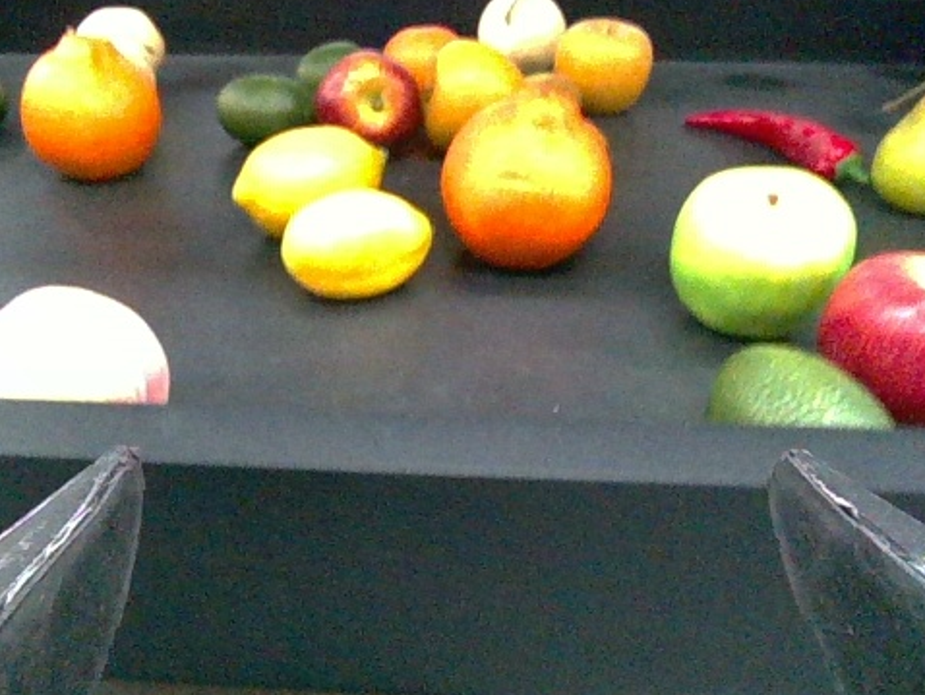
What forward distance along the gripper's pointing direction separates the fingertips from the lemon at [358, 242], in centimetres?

approximately 28.2cm

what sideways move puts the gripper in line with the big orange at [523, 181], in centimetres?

6.1cm to the right

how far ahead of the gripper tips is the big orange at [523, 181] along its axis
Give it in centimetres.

approximately 30.2cm

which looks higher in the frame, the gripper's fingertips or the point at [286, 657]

the gripper's fingertips

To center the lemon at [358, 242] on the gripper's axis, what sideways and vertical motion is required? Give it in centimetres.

2.4cm to the left and 10.1cm down

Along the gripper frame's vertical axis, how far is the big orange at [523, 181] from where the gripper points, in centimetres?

7.4cm down

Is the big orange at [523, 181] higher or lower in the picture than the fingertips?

higher

